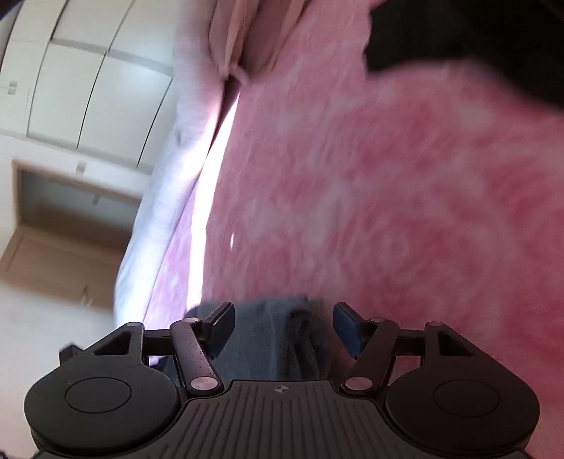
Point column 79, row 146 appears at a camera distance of 1.6 metres.
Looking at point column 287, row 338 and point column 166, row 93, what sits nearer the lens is point column 287, row 338.
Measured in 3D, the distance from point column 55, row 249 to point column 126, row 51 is 1.9 metres.
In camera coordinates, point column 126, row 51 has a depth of 1.3 metres.
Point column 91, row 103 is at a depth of 1.4 metres.
